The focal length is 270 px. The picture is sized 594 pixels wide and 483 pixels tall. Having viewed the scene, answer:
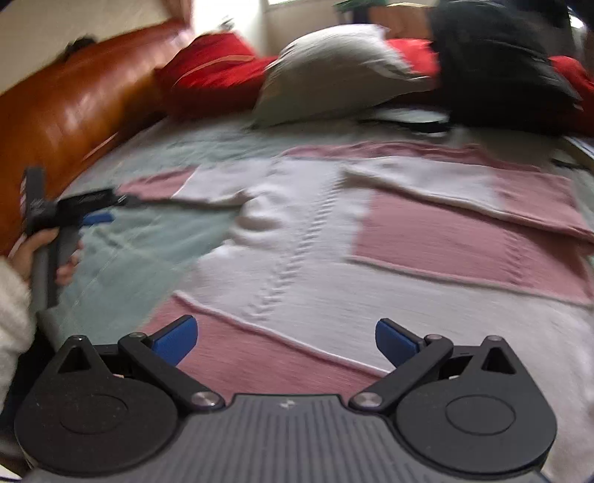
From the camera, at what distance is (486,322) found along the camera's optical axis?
0.583 feet

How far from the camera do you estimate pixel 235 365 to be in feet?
0.678

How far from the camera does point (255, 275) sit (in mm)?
273

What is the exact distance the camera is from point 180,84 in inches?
32.96

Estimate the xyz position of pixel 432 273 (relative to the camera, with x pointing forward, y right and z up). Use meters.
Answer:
(0.225, 0.130, -0.016)

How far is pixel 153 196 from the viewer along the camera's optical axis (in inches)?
18.11

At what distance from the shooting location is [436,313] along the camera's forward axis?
19.8 centimetres

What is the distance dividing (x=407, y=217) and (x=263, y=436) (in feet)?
0.930

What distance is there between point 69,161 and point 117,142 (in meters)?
0.262

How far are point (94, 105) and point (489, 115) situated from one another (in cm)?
139.2

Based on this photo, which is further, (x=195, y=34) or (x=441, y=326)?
(x=195, y=34)

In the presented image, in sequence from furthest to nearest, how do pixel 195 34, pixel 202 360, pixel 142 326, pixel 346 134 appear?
pixel 195 34
pixel 346 134
pixel 142 326
pixel 202 360

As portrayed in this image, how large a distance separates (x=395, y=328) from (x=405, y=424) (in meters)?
0.073

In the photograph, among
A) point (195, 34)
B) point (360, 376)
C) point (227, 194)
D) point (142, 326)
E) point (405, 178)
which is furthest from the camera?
point (195, 34)

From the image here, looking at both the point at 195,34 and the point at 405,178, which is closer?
the point at 405,178

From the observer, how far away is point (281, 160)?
441 mm

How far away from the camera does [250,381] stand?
195mm

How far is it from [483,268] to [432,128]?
36.2cm

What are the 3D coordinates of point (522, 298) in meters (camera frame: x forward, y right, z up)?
(0.177, 0.208, -0.039)

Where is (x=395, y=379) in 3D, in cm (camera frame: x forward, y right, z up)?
(6.3, 2.8, -3.2)

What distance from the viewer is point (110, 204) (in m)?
0.289

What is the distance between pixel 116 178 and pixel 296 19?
226.2cm

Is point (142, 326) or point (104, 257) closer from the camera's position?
point (142, 326)
